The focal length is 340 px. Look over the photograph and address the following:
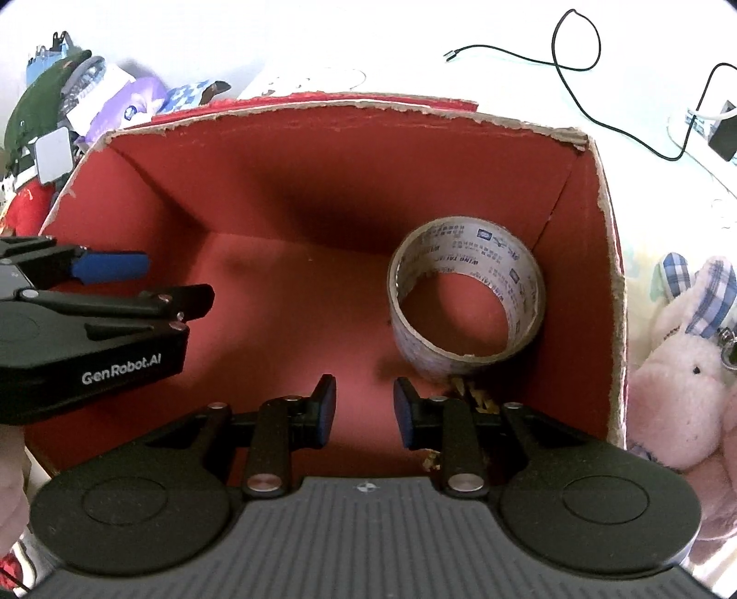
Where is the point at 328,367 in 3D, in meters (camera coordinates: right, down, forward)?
(-0.025, 0.043, 0.214)

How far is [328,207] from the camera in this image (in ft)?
0.669

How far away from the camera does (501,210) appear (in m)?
0.165

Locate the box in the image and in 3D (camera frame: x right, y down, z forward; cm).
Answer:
[322, 175], at (-2.5, -6.7, 17.7)

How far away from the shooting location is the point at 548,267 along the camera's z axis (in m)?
0.154

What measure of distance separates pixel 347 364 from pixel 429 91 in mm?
305

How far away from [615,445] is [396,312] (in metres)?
0.112

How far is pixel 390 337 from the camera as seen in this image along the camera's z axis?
21.7 cm

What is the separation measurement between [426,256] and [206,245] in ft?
0.613

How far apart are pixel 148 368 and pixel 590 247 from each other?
15.9cm

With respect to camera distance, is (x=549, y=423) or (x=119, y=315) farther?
(x=119, y=315)

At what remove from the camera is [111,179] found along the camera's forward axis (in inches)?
7.20

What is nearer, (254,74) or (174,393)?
(174,393)

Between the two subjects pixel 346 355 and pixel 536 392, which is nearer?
pixel 536 392

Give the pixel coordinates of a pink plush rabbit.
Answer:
(681, 368)

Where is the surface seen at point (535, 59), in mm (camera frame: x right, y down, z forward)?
(230, -330, 344)

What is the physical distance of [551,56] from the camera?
13.48 inches

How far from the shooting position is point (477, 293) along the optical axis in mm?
221

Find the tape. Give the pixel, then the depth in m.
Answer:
(484,257), 0.200 m

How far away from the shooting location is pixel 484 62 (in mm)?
345
